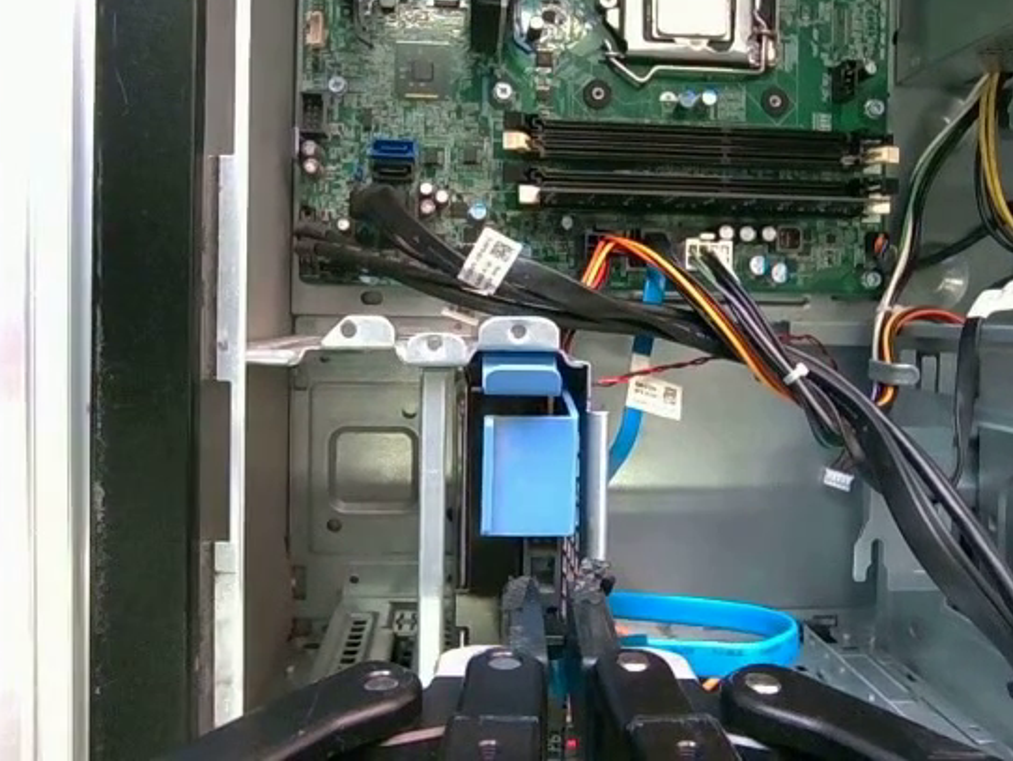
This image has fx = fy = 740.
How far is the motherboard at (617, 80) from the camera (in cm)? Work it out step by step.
Actual size ≈ 24.4 cm
Opposite edges: (301, 80), (888, 80)
Size in the image = 888 - 301 = 587 px
Depth = focal length × actual size / size in the image = 740 × 24.4 / 587 = 30.8 cm
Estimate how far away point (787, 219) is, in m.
0.31
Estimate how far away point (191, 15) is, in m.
0.14
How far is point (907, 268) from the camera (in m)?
0.30
